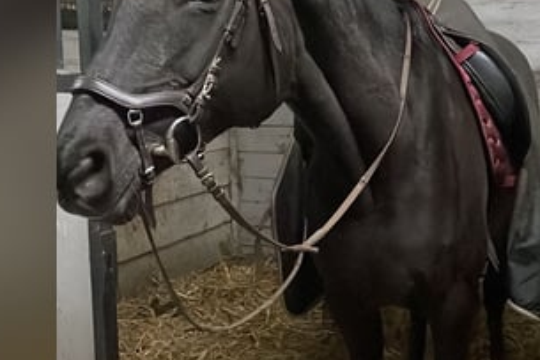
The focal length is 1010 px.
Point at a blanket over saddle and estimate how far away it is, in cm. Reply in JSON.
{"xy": [505, 137], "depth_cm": 323.6}
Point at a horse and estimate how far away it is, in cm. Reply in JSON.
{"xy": [354, 109], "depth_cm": 252.4}
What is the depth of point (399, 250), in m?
2.594
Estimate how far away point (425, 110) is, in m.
2.651
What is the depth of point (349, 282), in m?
2.633
